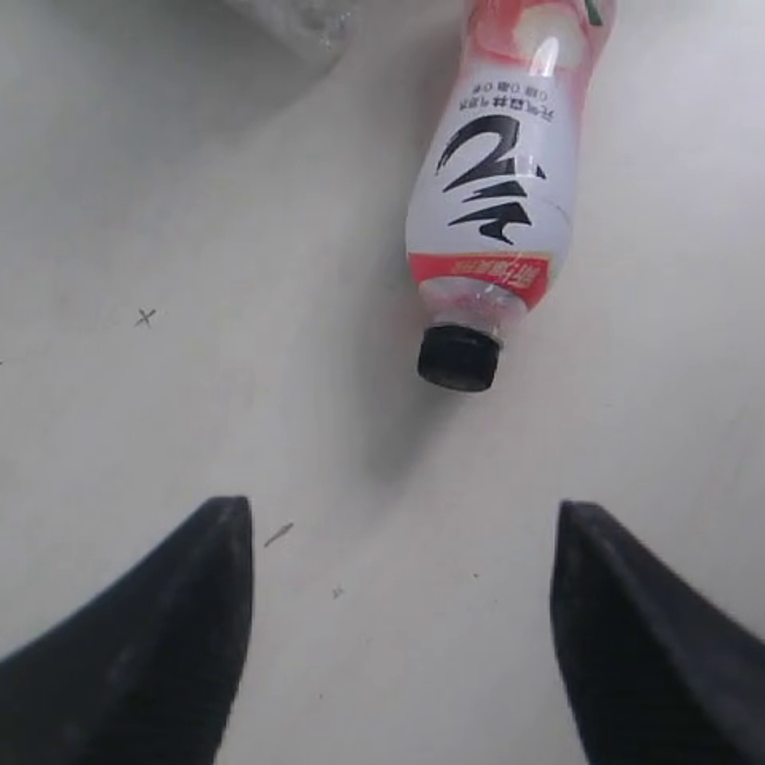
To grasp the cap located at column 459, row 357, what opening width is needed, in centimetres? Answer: 3.0 centimetres
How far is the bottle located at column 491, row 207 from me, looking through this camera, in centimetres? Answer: 28.8 centimetres
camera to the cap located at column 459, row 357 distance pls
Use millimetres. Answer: 293 millimetres
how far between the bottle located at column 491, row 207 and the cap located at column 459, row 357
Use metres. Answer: 0.056 metres
